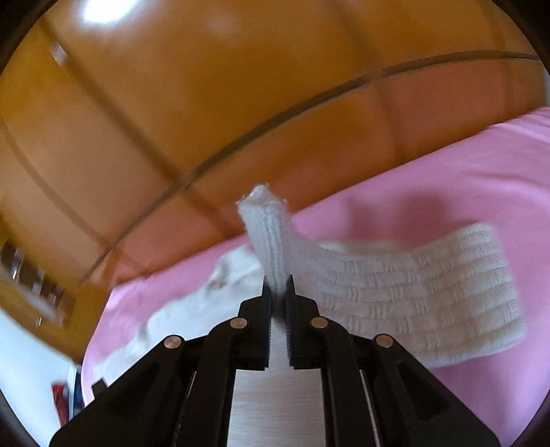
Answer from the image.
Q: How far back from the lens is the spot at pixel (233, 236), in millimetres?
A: Its depth is about 484 millimetres.
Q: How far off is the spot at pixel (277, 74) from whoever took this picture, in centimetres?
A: Estimated at 23.7 centimetres.
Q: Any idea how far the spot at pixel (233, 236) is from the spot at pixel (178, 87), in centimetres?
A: roughly 33.6 centimetres
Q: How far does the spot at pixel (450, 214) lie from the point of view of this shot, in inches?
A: About 7.8 inches.
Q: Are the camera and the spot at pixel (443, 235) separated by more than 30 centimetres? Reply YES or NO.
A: NO
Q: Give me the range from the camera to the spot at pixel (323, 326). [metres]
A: It's roughly 0.074 metres from the lens.
